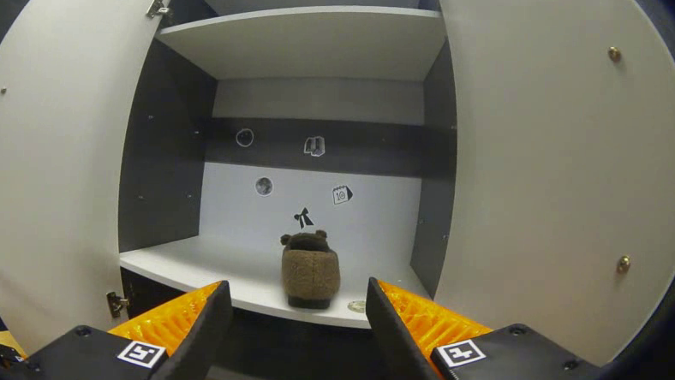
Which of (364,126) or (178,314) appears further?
(364,126)

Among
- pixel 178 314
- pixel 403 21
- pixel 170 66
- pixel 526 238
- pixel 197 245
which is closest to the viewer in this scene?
pixel 178 314

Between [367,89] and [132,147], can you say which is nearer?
[132,147]

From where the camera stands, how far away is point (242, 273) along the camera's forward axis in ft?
1.348

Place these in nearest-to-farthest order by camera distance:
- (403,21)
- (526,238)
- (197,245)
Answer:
(526,238) → (403,21) → (197,245)

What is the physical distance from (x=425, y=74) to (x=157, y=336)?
23.84 inches

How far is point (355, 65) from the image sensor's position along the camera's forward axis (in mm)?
503

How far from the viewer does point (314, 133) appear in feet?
1.901

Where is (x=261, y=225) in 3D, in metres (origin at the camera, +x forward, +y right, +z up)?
(0.589, -0.166, -0.091)

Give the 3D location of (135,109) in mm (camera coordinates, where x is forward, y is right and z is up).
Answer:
(341, -325, 146)

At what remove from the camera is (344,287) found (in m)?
0.410

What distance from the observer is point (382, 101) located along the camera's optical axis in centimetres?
56.9

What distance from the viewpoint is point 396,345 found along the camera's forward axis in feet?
0.316

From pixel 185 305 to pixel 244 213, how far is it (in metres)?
0.503

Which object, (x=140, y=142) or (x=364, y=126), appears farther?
(x=364, y=126)

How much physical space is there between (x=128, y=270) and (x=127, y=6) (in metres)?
0.503

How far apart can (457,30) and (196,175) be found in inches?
23.20

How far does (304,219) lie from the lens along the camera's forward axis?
58.5cm

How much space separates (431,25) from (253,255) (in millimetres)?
568

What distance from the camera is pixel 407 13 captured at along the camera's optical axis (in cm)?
31.4

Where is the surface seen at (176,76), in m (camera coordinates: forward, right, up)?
(0.429, -0.312, 0.252)

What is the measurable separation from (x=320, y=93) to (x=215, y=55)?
25.0cm

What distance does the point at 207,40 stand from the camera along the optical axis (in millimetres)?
388
